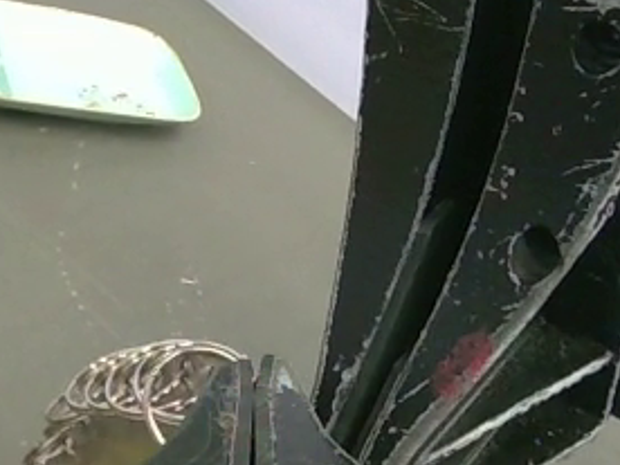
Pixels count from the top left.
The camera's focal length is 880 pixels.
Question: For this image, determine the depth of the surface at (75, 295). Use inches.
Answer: 20.5 in

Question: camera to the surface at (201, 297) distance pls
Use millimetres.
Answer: 571 mm

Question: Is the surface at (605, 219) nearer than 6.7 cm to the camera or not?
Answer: no

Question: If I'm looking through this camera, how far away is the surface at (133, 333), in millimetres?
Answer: 521 mm

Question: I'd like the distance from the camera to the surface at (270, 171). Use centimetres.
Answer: 72.0 cm

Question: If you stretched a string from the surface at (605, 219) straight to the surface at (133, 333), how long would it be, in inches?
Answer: 16.3 in

